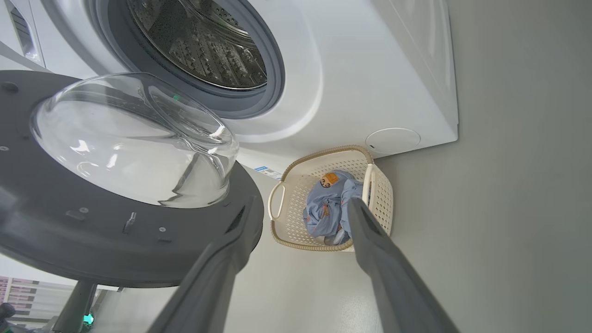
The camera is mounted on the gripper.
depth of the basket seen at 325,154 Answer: Estimated at 54.9 centimeters.
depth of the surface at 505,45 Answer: Estimated at 45.8 centimeters.
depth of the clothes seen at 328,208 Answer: Estimated at 53.0 centimeters.
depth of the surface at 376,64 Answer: Estimated at 30.8 centimeters.
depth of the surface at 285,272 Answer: Estimated at 66.0 centimeters.
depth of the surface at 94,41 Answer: Estimated at 38.9 centimeters.
